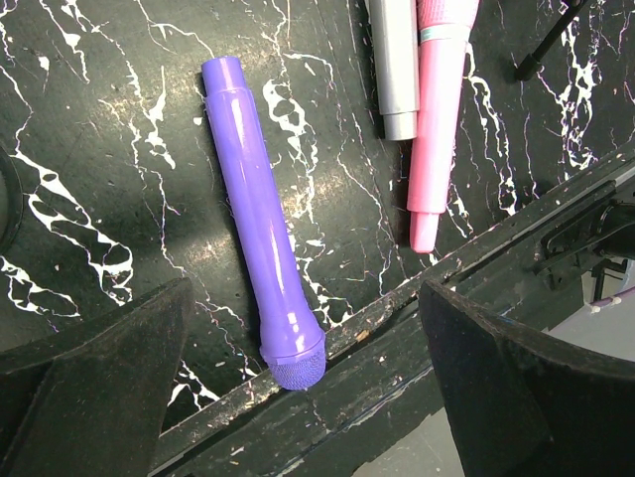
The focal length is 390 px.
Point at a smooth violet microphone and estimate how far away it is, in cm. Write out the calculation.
Location: (292, 335)
Edges: (229, 56), (303, 389)
Apparent size = sqrt((303 - 229)^2 + (389 - 56)^2) = 341 px
Actual size: about 23.0 cm
Depth = focal length * actual size / apparent size = 390 * 23.0 / 341 = 26.3 cm
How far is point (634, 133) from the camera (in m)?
0.446
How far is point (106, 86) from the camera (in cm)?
23.8
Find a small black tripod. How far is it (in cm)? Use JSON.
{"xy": [530, 65], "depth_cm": 34.8}
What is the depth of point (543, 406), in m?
0.072
